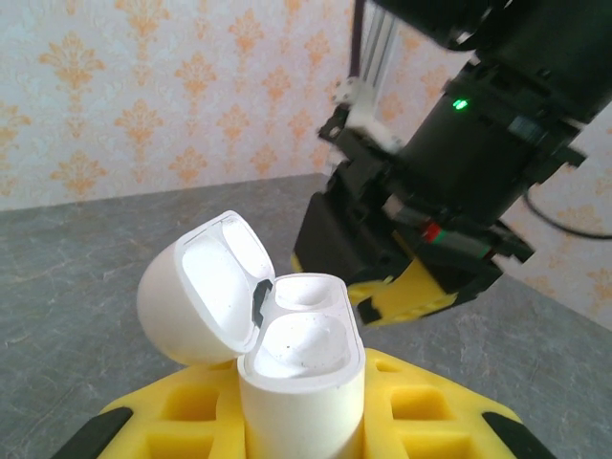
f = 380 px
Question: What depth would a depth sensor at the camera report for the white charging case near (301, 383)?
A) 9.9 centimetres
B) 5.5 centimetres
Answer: B)

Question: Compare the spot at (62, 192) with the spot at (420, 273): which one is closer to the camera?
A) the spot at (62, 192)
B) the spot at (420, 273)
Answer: B)

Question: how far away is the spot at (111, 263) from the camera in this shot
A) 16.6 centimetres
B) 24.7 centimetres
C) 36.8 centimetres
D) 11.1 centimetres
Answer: C)

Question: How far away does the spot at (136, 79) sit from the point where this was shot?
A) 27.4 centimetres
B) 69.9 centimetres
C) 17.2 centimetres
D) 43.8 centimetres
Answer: D)

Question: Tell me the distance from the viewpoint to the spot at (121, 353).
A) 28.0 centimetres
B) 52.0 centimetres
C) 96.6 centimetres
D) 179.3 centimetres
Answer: A)

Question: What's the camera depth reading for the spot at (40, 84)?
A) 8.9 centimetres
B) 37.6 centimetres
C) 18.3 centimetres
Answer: B)

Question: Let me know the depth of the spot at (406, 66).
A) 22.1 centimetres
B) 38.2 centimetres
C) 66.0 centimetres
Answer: C)

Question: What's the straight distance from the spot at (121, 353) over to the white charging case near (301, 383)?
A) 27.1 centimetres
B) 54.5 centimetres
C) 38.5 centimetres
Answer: A)

